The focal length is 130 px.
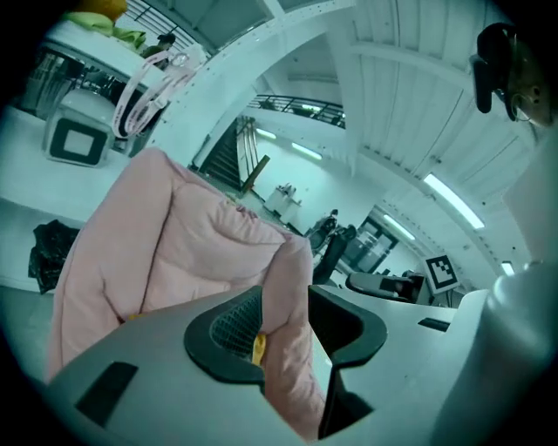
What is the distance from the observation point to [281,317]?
1.247ft

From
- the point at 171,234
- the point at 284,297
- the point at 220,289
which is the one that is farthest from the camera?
the point at 284,297

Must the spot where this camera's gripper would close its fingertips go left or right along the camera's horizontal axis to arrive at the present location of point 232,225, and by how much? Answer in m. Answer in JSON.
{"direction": "left", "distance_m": 0.142}

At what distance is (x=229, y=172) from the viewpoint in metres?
3.239

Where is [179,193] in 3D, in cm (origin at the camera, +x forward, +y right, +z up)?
(26.6, -24.6, 6.8)

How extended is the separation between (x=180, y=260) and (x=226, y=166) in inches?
135.80

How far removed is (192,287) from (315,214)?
3.653m

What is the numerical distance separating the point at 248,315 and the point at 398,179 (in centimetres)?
331.1

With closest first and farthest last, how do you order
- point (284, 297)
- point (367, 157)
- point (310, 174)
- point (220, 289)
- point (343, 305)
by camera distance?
point (343, 305), point (220, 289), point (284, 297), point (367, 157), point (310, 174)

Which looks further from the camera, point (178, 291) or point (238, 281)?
point (238, 281)

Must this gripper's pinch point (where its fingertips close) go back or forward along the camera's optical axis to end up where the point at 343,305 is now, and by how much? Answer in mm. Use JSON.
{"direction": "back", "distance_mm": 49}

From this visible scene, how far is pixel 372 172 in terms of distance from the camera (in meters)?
2.833

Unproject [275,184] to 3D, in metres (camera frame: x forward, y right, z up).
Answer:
(4.394, -0.208, 1.302)

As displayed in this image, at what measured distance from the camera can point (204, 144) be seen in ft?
7.348

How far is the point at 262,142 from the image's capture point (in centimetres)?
480.4

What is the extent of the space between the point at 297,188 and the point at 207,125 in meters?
3.623

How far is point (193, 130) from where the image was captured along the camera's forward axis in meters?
0.570

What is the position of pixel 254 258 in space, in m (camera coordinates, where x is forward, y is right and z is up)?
(0.396, -0.086, -0.112)

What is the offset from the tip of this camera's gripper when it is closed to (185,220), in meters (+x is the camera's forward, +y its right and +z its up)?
(0.160, -0.236, 0.057)

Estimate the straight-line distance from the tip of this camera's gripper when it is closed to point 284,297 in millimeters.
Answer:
359

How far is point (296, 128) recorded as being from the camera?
3.428 meters

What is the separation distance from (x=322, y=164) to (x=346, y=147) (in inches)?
55.34

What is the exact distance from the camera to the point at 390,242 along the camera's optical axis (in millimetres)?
3764

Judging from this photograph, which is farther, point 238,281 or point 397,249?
point 397,249

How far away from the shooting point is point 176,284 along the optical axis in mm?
266

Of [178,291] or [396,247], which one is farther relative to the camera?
[396,247]

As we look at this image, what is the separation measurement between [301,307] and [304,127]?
4035 mm
